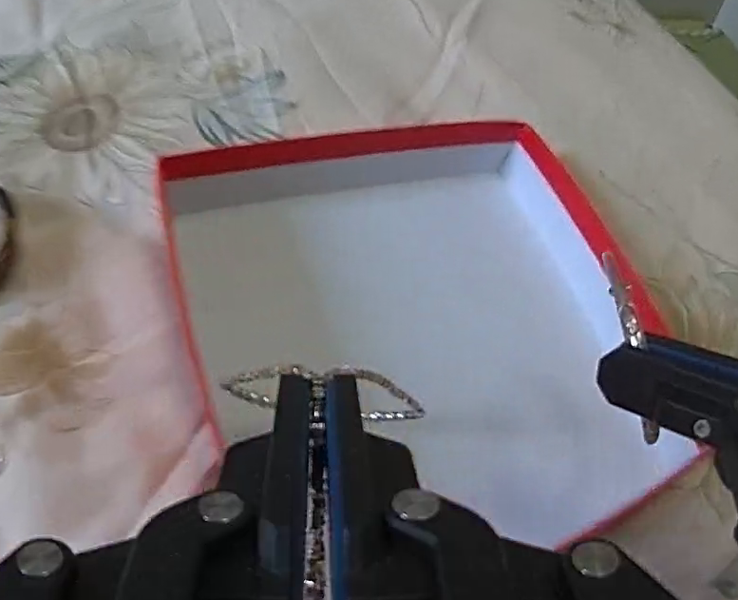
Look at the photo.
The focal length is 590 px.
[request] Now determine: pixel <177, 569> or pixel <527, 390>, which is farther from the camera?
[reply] pixel <527, 390>
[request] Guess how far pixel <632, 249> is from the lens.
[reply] 31.9cm
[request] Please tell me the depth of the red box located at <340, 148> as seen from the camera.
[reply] 27.8cm
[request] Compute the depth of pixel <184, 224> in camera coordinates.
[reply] 27.1cm
